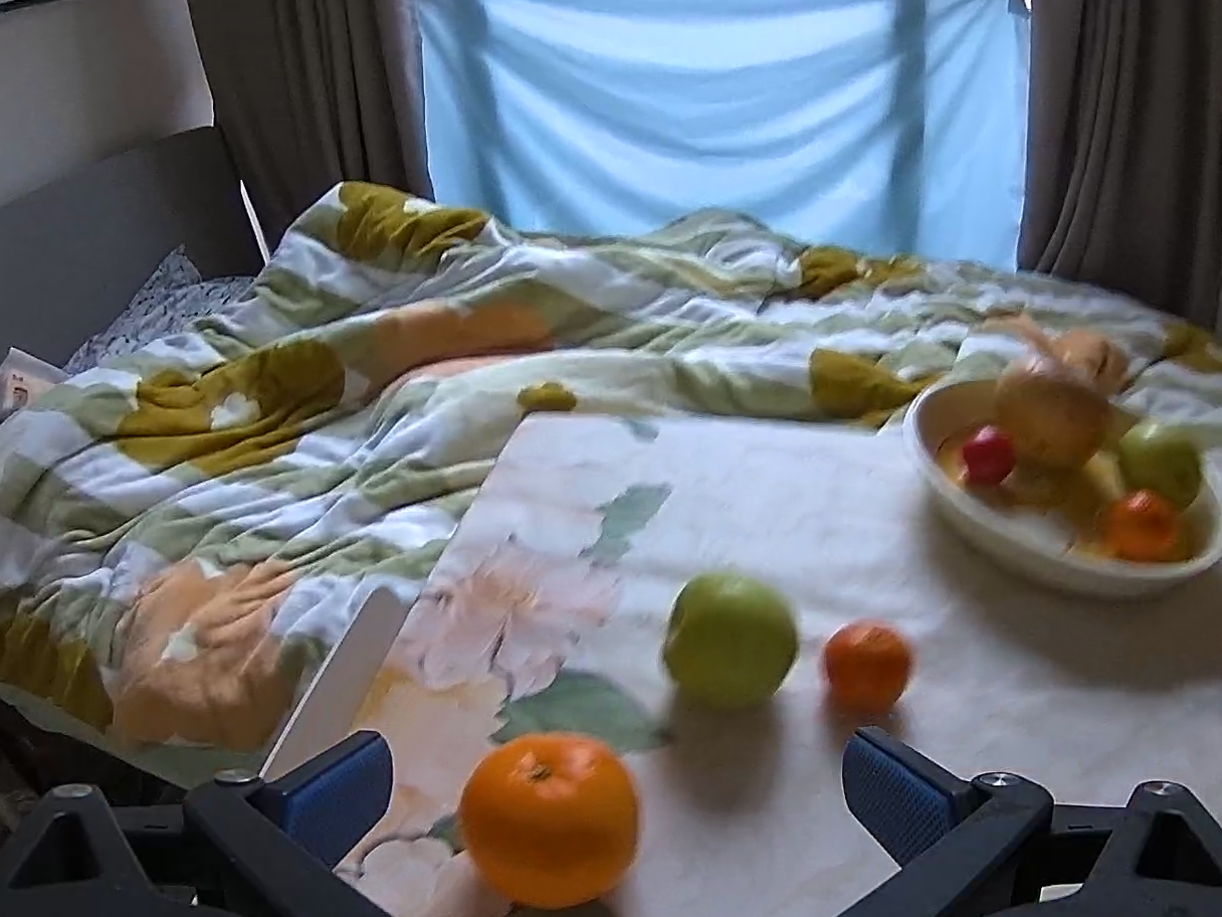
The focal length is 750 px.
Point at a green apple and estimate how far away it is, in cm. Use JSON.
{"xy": [730, 638], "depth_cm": 25.8}
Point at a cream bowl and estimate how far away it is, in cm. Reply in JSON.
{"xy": [949, 511], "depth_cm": 33.4}
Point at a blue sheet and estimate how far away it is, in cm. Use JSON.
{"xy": [718, 109], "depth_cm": 131.5}
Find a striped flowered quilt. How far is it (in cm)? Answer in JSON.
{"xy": [295, 430], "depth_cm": 87.0}
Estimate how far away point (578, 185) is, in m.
1.463
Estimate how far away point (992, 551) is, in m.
0.318
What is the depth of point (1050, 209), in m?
1.186
